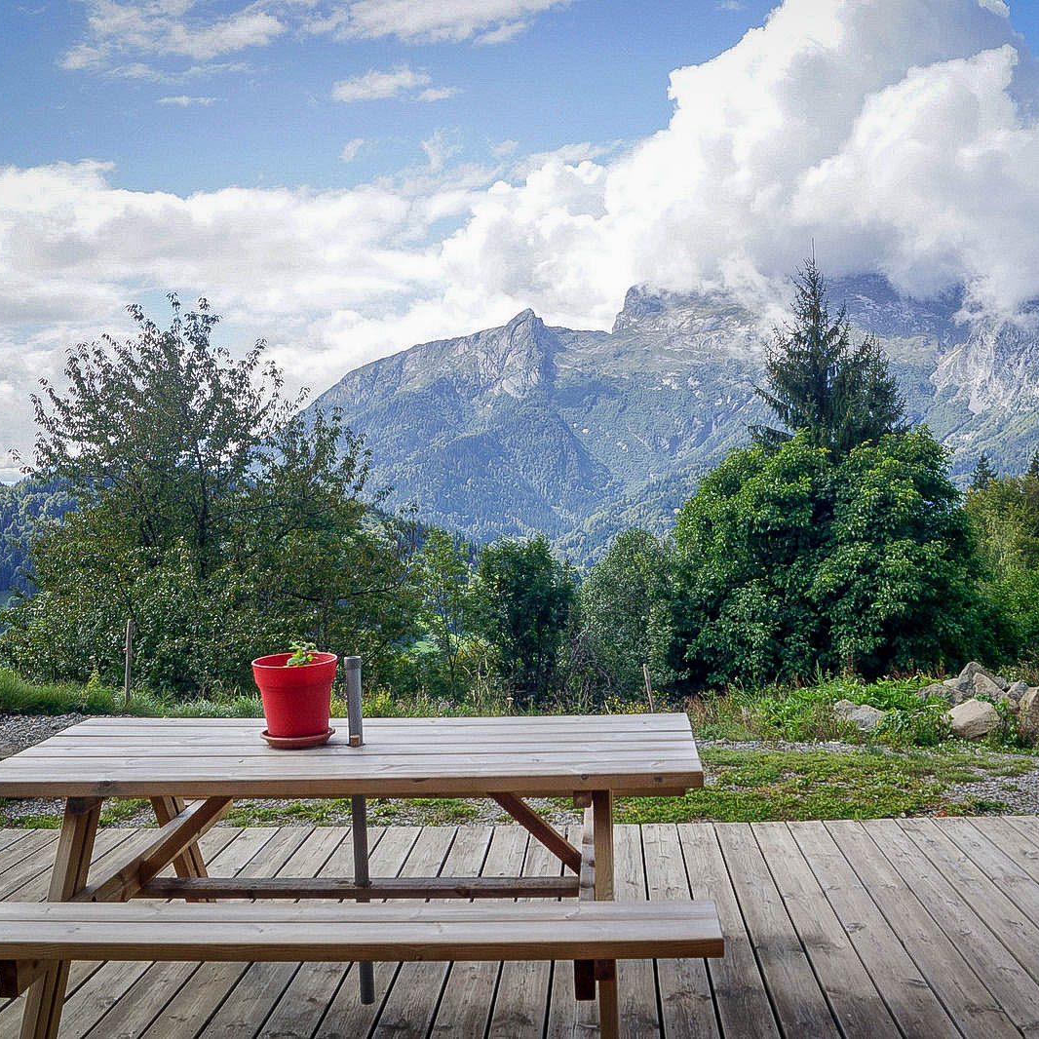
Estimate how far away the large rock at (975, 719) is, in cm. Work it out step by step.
Opposite edges: (952, 730), (995, 708)
Real size ≈ 34.9 cm
Apparent size = √((995 − 952)² + (730 − 708)²) = 48 px
Focal length ≈ 900 px
Depth = focal length × real size ÷ apparent size = 900 × 34.9 ÷ 48 = 654.4 cm
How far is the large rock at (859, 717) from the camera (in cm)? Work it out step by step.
Opposite edges: (834, 703), (879, 722)
Real size ≈ 37.3 cm
Apparent size = √((879 − 834)² + (722 − 703)²) = 49 px
Depth = focal length × real size ÷ apparent size = 900 × 37.3 ÷ 49 = 685.1 cm
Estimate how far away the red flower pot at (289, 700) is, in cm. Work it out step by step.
Opposite edges: (289, 652), (289, 738)
Real size ≈ 24.4 cm
Apparent size = 738 − 652 = 86 px
Depth = focal length × real size ÷ apparent size = 900 × 24.4 ÷ 86 = 255.3 cm
